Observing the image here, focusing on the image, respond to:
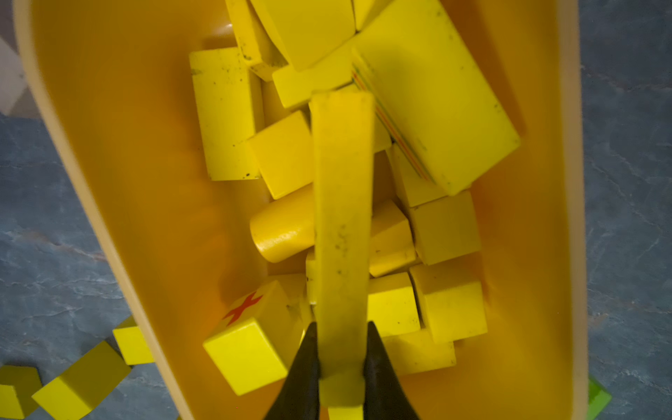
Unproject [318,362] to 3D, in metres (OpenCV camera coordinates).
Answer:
(-0.006, 0.048, 0.077)

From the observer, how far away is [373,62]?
7.9cm

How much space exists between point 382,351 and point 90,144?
121 millimetres

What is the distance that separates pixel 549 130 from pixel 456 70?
0.037 m

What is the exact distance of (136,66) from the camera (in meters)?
0.099

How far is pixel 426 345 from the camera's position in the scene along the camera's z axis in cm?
14.3

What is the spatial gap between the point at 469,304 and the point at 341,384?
0.263ft

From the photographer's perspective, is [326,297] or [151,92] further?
[151,92]

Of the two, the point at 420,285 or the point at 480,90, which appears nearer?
the point at 480,90

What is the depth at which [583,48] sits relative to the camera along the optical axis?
0.122 metres

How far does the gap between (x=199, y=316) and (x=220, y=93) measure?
0.336ft

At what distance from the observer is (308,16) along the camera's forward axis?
0.279ft

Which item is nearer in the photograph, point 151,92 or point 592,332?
point 151,92

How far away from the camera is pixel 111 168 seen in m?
0.088

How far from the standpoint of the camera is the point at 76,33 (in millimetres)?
79

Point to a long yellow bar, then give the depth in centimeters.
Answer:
[343, 218], 6.4 centimeters

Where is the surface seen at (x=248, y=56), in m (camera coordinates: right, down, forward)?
(-0.039, -0.060, 0.102)

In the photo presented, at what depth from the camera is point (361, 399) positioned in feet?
0.253
